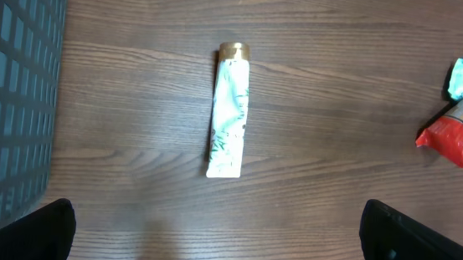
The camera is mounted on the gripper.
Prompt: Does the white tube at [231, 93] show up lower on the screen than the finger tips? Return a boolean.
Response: false

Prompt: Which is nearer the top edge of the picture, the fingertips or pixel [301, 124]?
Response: pixel [301, 124]

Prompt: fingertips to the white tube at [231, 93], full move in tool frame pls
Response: right: 28 millimetres, down: 77 millimetres and forward: 323 millimetres

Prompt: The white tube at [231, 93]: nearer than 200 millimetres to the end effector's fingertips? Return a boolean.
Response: false

